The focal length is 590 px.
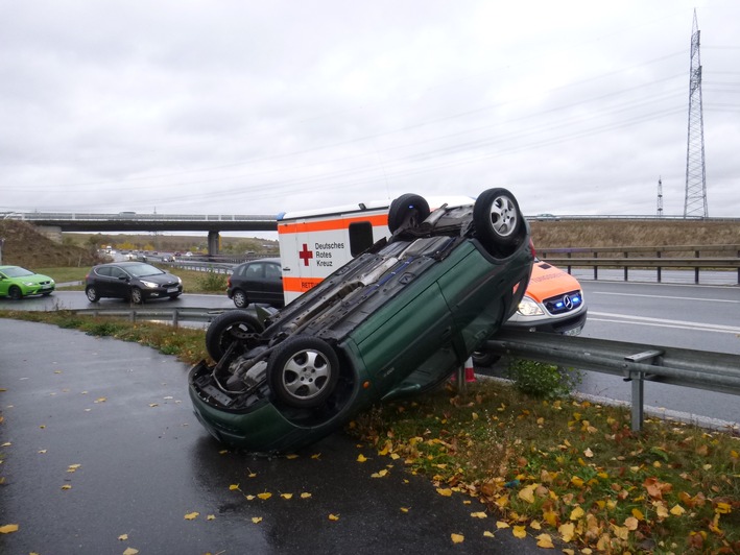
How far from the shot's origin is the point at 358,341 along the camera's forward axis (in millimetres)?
4606

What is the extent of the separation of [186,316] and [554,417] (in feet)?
27.4

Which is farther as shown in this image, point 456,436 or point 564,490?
point 456,436

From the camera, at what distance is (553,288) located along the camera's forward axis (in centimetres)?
821

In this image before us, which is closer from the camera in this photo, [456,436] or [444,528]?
[444,528]

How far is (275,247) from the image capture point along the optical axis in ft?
242

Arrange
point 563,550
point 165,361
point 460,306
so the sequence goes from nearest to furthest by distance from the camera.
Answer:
point 563,550, point 460,306, point 165,361

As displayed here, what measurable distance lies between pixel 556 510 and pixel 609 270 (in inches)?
1070

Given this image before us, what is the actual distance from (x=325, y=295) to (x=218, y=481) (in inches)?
81.4

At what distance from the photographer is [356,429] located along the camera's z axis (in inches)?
210

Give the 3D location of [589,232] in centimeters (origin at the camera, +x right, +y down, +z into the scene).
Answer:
(1746, -361, 4683)

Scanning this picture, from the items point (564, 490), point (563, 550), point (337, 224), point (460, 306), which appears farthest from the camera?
point (337, 224)

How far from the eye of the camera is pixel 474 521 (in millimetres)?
3650

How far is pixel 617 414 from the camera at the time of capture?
518cm

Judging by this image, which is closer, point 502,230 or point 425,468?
point 425,468

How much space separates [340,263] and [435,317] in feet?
21.7

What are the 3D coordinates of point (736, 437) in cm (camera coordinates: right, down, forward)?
(280, 123, 450)

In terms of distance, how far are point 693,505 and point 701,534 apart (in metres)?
0.35

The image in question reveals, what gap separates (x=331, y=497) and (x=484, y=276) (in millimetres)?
2236

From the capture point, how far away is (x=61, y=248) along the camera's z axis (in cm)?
4896

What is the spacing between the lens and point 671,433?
15.1 feet

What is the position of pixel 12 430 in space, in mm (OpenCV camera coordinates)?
(-3543, 1514, 5823)

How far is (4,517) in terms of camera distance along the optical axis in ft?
12.9
